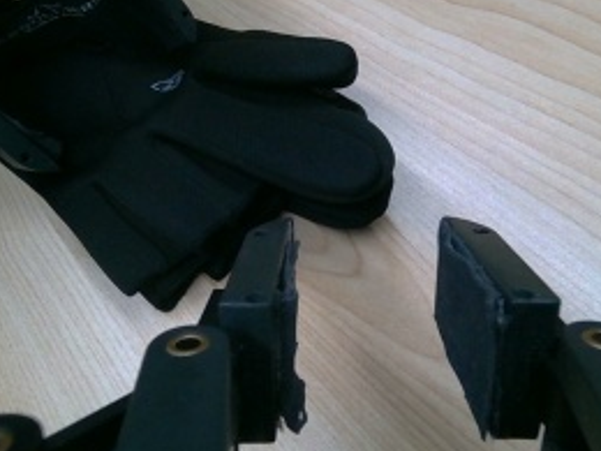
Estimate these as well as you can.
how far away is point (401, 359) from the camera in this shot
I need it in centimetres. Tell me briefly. Estimated at 14.0 cm.
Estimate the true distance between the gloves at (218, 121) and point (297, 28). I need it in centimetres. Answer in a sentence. The distance is about 7.2 cm.
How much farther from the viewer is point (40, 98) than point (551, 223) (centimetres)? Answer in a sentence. It's 5.4 cm deeper.
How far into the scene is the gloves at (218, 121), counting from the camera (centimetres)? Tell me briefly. 17.4 cm or so.
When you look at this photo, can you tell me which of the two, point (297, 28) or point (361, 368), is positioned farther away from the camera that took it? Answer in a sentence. My answer is point (297, 28).
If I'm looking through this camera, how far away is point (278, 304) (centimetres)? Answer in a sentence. That's 7.6 cm.
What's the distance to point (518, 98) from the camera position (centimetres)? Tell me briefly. Looks like 17.3 cm.
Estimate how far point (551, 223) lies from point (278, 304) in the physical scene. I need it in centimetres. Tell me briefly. Around 10.8 cm, point to point.
